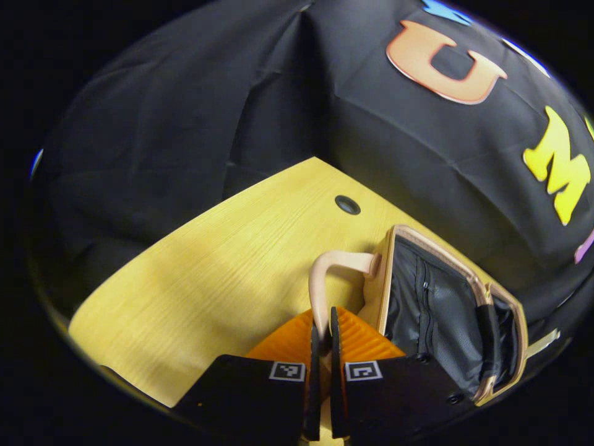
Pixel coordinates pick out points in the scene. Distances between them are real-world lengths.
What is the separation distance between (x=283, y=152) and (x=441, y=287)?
1.563ft

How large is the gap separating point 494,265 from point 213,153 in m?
0.896

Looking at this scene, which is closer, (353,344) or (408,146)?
(353,344)

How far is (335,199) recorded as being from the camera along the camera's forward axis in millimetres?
332

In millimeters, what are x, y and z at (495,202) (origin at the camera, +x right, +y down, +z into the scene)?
(464, -59, 283)

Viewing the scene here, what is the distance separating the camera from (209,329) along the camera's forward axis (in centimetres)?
12.5

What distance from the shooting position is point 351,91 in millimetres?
325

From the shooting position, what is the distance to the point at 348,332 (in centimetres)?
9.6

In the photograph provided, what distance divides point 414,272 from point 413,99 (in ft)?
1.274

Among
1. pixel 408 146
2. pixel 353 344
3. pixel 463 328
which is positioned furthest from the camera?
pixel 408 146

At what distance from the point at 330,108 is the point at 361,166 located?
171 millimetres

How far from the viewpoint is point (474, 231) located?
1.134 feet

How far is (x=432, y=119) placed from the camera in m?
0.283

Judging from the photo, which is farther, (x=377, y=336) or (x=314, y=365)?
(x=377, y=336)

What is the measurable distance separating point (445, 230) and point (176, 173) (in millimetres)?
727

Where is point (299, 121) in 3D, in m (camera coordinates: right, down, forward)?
(-0.003, -0.277, 0.415)

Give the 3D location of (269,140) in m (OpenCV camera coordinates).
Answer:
(-0.079, -0.241, 0.470)

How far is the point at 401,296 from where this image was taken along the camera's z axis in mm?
163

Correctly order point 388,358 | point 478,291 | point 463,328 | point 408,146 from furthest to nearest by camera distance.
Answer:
1. point 408,146
2. point 478,291
3. point 463,328
4. point 388,358

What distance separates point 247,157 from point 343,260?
459mm

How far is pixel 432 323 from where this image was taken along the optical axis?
14.3 centimetres

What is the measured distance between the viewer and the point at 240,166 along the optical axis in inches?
21.02

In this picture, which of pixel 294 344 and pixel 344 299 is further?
pixel 344 299
